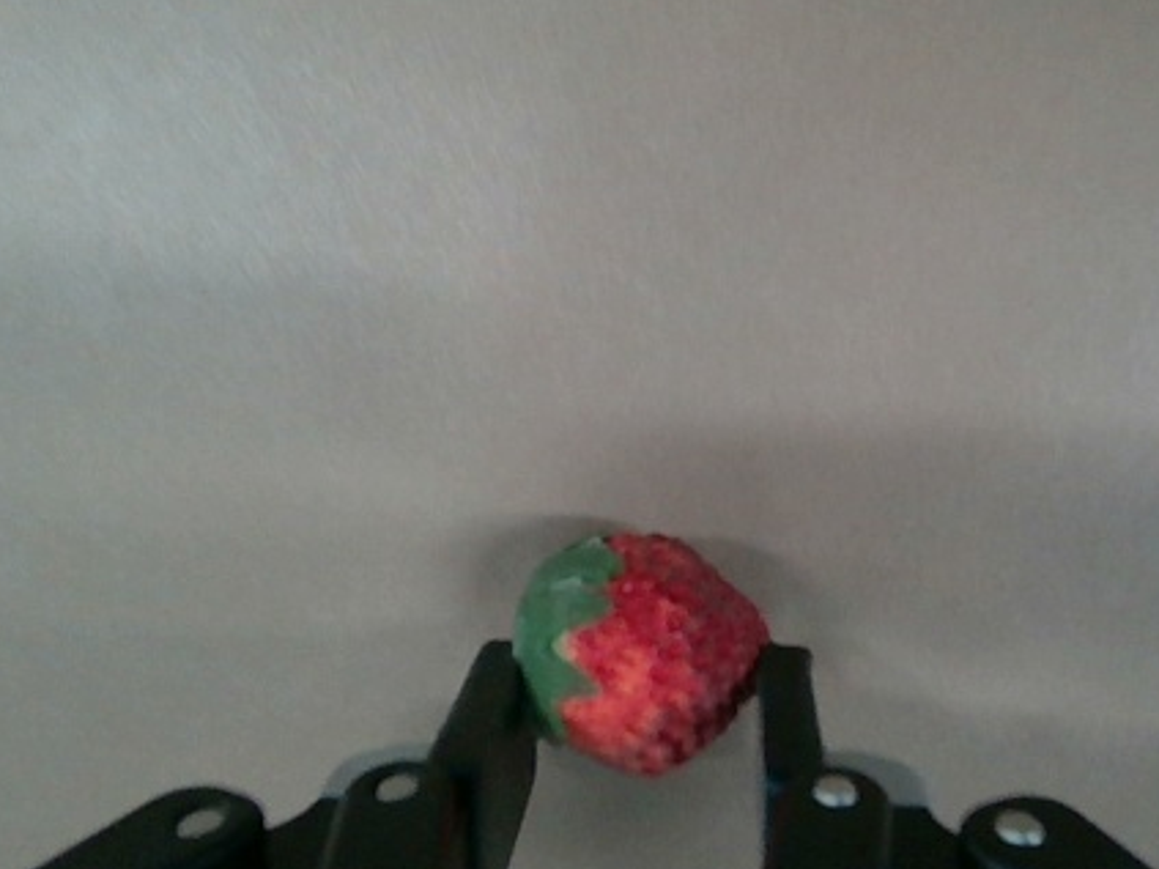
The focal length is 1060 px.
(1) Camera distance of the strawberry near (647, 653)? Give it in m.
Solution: about 0.145 m
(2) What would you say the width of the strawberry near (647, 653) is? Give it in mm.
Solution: about 35 mm
